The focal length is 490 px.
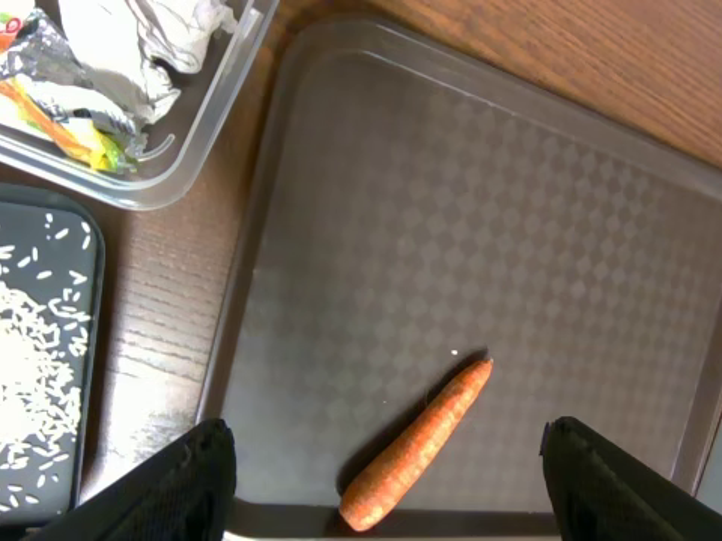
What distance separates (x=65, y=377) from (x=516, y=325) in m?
0.269

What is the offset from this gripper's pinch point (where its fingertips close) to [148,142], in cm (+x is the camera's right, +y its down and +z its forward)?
(-10.5, -9.5, 14.2)

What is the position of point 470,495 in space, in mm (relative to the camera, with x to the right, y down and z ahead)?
(77, 158, 338)

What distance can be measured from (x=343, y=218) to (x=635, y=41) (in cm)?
25.2

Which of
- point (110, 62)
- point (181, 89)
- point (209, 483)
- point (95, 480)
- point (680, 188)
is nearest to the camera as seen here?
point (209, 483)

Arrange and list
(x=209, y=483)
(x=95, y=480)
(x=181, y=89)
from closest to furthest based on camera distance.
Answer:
(x=209, y=483) → (x=181, y=89) → (x=95, y=480)

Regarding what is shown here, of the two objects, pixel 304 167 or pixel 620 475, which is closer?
pixel 620 475

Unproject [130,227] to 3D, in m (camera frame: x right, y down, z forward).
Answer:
(-0.117, -0.022, 0.254)

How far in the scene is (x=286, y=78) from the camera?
26.5 cm

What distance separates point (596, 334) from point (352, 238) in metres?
0.205

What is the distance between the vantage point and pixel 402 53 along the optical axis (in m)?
0.282

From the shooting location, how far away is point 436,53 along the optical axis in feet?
0.936

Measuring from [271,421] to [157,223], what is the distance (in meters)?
0.128

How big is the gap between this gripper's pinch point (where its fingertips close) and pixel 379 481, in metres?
0.214

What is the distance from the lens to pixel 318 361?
29.1cm

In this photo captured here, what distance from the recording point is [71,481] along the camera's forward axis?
10.13 inches

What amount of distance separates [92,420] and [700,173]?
0.450 meters

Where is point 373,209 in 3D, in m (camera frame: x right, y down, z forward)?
(0.008, -0.036, 0.292)

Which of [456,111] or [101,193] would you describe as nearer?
[101,193]

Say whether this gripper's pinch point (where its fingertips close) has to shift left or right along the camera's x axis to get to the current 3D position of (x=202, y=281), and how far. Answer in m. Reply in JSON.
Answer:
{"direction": "left", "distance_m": 0.089}

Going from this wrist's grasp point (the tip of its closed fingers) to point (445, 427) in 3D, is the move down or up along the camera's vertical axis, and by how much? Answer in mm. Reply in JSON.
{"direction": "down", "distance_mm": 63}

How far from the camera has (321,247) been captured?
284 millimetres

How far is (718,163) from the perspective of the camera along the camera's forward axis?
37.8 cm

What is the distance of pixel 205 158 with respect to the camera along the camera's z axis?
255 mm

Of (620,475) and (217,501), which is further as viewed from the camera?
(217,501)

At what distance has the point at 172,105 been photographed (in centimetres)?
24.3

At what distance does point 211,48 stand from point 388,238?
0.451 ft
